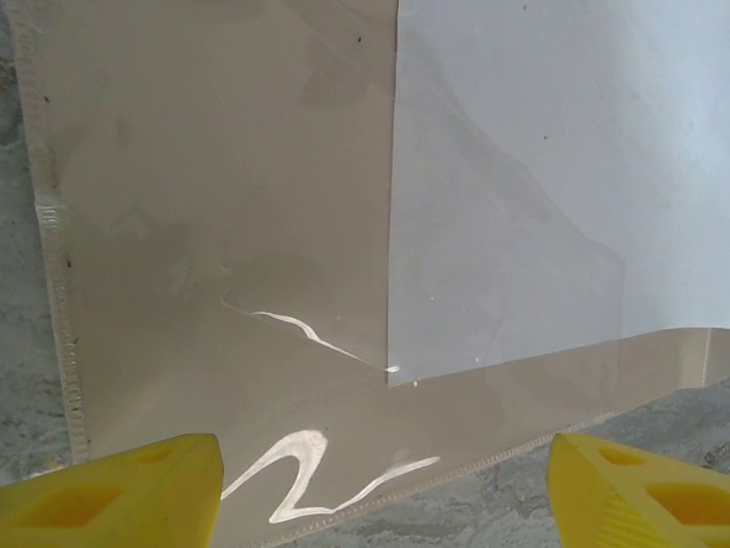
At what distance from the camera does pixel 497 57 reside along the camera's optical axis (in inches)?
5.70

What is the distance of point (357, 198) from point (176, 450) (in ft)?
0.251

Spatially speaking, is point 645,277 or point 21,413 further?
point 645,277

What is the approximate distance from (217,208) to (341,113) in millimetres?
40

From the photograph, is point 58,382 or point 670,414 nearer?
point 58,382

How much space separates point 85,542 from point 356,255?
0.298 ft

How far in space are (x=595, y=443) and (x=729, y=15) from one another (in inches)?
8.28

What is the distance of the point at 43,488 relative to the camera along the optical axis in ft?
0.229

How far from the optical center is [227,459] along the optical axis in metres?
0.127

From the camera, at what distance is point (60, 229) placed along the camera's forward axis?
10.1 centimetres

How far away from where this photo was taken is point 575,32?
0.517ft

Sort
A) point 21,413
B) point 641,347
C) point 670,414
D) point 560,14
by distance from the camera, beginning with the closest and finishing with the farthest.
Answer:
1. point 21,413
2. point 560,14
3. point 641,347
4. point 670,414

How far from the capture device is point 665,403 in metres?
0.225

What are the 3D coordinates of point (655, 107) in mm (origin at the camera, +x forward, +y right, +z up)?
(184, 113, 65)

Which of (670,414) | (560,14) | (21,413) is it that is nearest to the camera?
(21,413)

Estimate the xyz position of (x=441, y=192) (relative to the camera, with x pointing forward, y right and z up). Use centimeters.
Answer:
(14.3, 2.3, 2.4)

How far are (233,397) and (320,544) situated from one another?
59mm

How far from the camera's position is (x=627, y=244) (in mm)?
190

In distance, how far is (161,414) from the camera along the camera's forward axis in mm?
117

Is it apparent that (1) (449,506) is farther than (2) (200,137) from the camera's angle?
Yes

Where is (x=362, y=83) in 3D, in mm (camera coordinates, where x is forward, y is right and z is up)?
(126, -1, 50)

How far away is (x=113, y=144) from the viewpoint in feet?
0.337

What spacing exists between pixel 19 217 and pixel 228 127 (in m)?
0.046
